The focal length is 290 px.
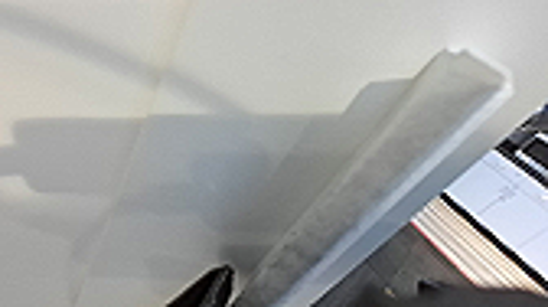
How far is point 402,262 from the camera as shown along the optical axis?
1.93 metres

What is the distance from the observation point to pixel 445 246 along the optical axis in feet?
8.00

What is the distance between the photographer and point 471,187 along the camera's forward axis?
3.19 meters

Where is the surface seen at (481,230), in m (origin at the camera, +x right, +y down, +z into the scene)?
(2.272, 0.739, 3.129)

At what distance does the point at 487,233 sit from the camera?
310.0cm

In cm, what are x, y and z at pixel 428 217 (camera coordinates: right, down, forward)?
(147.9, 51.7, 271.4)

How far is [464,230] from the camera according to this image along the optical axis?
292.4cm

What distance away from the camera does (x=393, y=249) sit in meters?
2.00

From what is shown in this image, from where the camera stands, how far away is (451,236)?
2.65 m

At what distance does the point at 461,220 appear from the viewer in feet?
10.17

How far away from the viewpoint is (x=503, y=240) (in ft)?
10.02

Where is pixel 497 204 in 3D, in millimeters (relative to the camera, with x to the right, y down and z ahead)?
(2410, 451, 3079)
